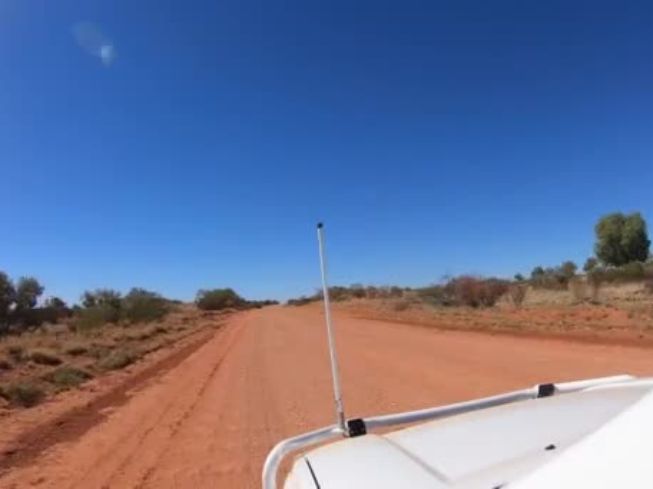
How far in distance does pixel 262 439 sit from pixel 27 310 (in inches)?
1810

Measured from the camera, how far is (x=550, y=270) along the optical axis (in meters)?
40.2

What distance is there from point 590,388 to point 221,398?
7740 millimetres

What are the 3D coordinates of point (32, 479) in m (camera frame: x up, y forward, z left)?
(-2.81, 6.16, 3.51)

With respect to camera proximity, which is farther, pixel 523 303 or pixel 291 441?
pixel 523 303

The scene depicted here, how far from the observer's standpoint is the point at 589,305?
67.5 feet

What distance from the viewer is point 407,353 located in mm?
13045

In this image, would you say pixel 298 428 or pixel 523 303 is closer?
pixel 298 428

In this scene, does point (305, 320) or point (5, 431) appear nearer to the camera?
point (5, 431)

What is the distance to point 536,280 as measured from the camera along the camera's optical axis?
118 ft

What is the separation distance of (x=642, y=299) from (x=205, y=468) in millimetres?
18766

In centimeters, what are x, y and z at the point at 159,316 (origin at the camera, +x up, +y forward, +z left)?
(-729, 5195, 1678)

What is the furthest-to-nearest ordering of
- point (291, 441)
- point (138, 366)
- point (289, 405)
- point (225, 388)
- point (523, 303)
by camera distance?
point (523, 303), point (138, 366), point (225, 388), point (289, 405), point (291, 441)

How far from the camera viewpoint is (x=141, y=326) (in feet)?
123

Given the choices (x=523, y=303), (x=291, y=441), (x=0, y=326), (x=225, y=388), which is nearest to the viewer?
(x=291, y=441)

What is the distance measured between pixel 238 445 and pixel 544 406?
15.4ft

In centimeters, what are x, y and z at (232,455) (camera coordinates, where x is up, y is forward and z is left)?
(-248, 606, 110)

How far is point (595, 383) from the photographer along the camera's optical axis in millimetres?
3008

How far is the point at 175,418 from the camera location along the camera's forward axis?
8355 mm

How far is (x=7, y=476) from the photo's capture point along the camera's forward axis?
6.39 m

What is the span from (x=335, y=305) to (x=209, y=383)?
43225 mm

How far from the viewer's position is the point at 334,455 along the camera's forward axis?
90.9 inches

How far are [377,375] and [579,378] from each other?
3.74m
